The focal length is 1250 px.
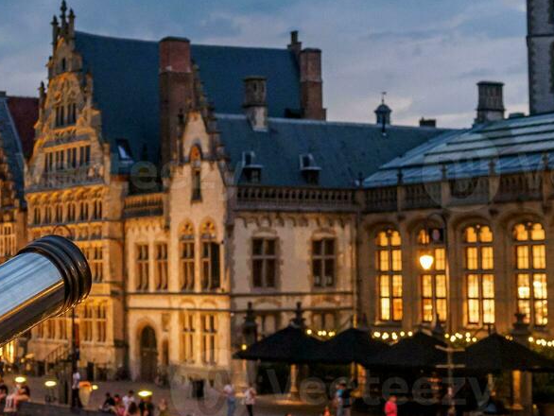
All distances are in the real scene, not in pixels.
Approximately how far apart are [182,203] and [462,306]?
12.0 m

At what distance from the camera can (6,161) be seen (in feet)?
220

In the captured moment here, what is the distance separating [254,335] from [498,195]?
10317 mm

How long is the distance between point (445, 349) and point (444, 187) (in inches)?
429

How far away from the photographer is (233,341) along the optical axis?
4723cm

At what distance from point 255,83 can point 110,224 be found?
358 inches

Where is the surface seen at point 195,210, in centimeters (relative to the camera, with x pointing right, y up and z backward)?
(-321, -9, -4902)

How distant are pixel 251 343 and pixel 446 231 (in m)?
8.11

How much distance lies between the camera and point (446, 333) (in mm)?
44293

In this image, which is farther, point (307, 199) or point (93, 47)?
point (93, 47)

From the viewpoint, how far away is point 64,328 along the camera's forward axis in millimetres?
58080

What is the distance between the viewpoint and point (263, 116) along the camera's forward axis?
50.9m

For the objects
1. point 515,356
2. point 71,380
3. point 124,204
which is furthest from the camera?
point 124,204

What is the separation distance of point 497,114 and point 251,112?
1526 cm

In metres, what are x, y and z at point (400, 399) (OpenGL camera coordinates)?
(3.85, -6.00, -39.66)

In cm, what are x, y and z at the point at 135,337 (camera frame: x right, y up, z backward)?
(-605, -553, -5347)

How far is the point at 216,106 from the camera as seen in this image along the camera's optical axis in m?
60.4

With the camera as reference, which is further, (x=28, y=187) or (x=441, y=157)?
(x=28, y=187)

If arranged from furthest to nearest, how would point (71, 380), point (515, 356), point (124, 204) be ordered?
point (124, 204) > point (71, 380) > point (515, 356)

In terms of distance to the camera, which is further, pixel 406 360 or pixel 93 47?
pixel 93 47

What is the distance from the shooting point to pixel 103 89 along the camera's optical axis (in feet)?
191

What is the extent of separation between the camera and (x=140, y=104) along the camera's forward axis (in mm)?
58753

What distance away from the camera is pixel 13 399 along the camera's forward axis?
4174 cm
